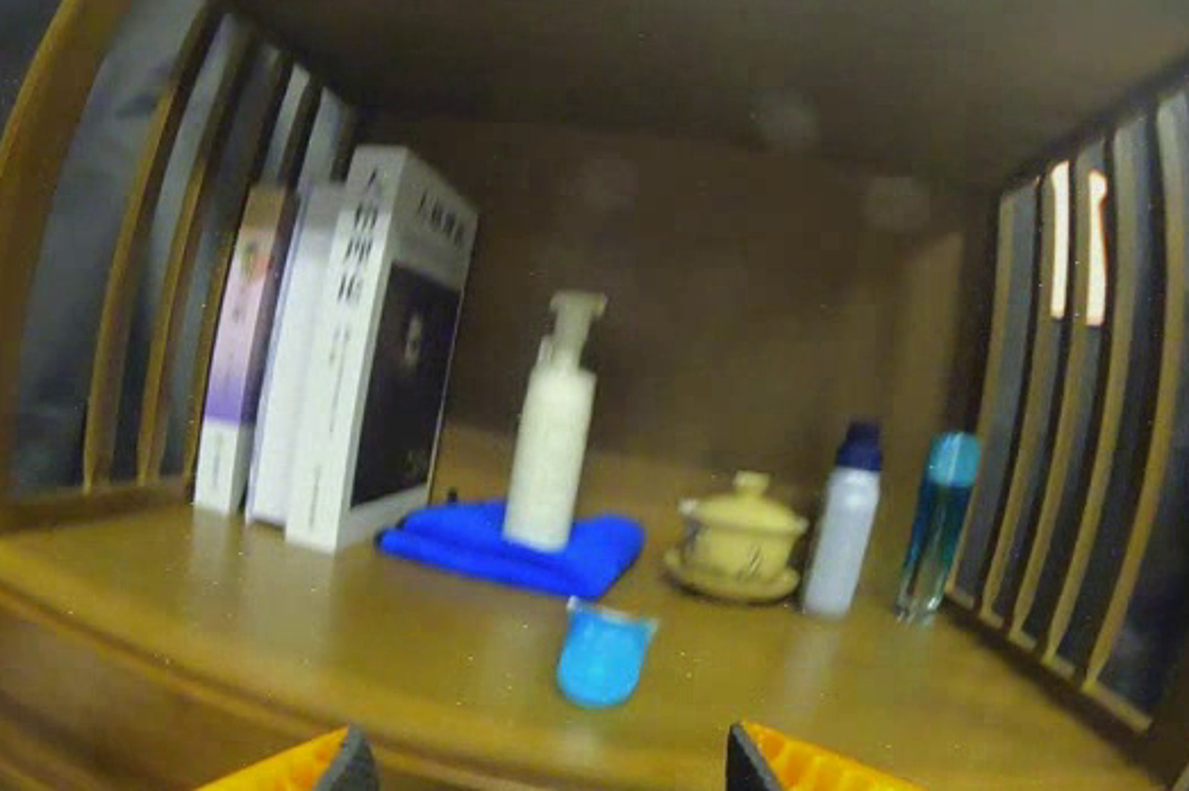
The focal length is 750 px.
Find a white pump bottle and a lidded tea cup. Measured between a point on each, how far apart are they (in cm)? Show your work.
White pump bottle: at (553, 430), depth ≈ 45.9 cm
Lidded tea cup: at (742, 533), depth ≈ 42.2 cm
Difference across the image ≈ 13.0 cm
Depth difference = 45.9 − 42.2 = 3.7 cm
Total distance = √(difference across the image² + depth difference²) = √(13.0² + 3.7²) = 13.5 cm
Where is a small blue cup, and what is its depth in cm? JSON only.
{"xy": [605, 651], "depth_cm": 26.6}
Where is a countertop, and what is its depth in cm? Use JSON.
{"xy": [439, 669], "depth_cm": 27.7}
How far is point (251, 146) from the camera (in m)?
0.426
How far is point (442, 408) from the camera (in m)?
0.548
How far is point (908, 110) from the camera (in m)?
0.387
